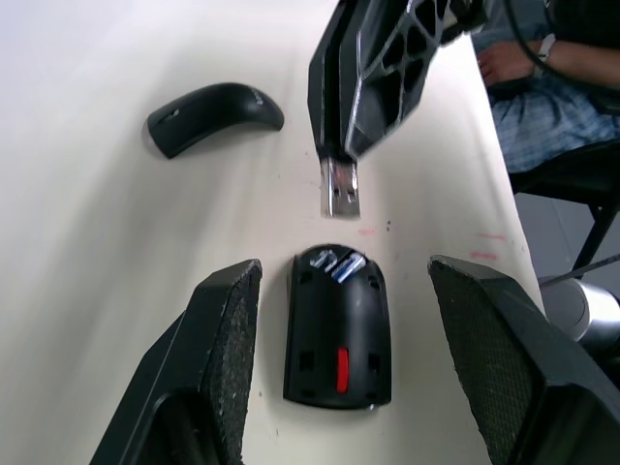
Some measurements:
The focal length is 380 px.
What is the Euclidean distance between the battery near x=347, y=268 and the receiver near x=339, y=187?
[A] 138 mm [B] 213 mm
[A] 138 mm

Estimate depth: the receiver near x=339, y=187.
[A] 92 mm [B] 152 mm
[A] 92 mm

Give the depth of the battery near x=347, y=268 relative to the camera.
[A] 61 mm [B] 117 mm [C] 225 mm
[C] 225 mm

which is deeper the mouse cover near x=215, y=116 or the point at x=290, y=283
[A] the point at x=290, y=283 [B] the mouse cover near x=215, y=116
[B] the mouse cover near x=215, y=116

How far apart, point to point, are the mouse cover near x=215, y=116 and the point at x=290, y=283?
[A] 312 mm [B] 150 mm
[B] 150 mm

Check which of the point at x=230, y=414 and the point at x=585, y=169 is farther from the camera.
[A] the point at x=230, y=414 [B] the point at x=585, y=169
[B] the point at x=585, y=169

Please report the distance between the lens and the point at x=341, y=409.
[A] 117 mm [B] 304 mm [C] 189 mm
[C] 189 mm

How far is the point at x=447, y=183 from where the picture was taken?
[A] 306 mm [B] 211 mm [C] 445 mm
[A] 306 mm

